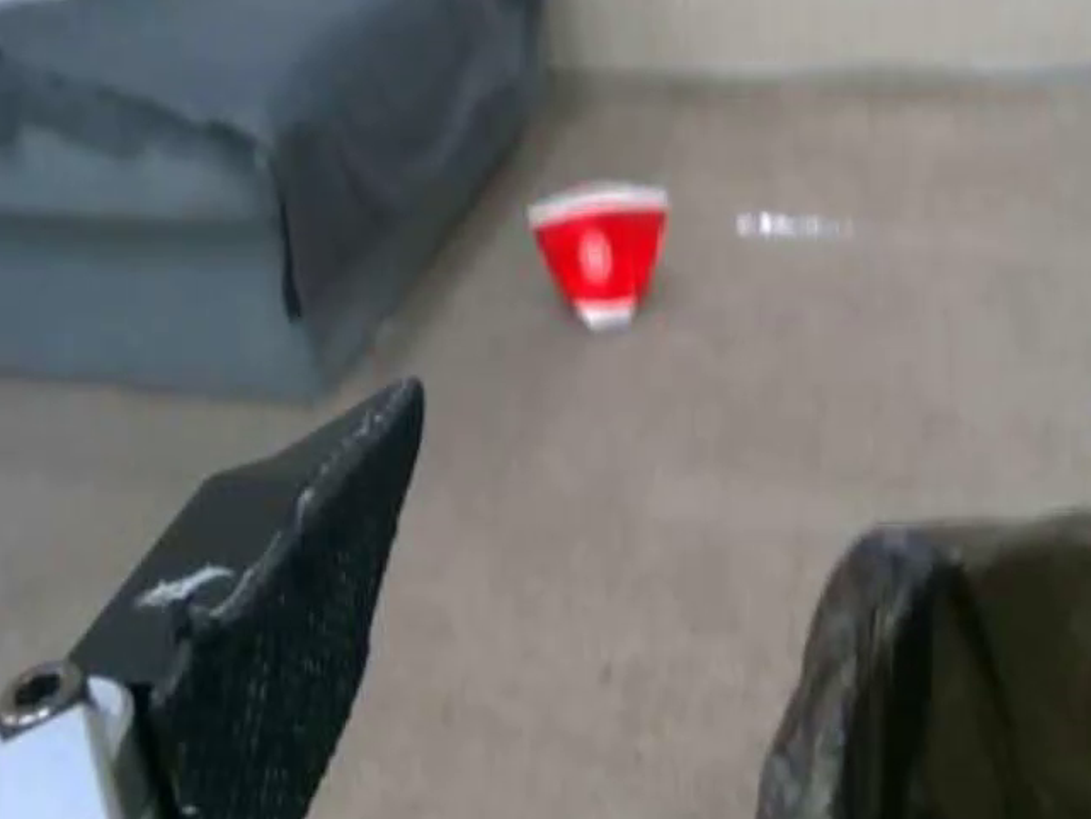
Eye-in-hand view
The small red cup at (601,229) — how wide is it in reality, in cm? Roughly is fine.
Around 12 cm across.
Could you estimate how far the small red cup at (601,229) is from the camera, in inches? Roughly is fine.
It's 35 in away.
